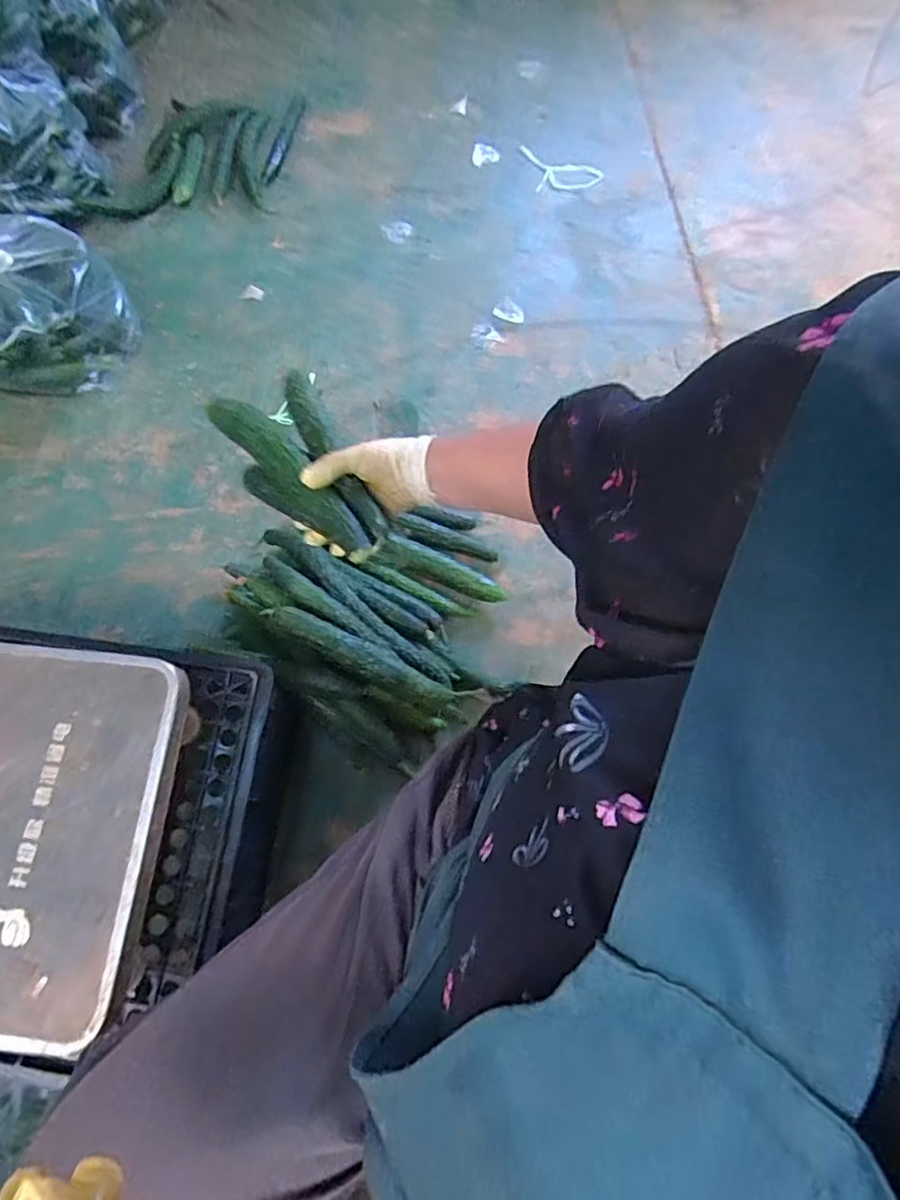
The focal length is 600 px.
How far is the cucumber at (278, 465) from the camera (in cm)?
61.2
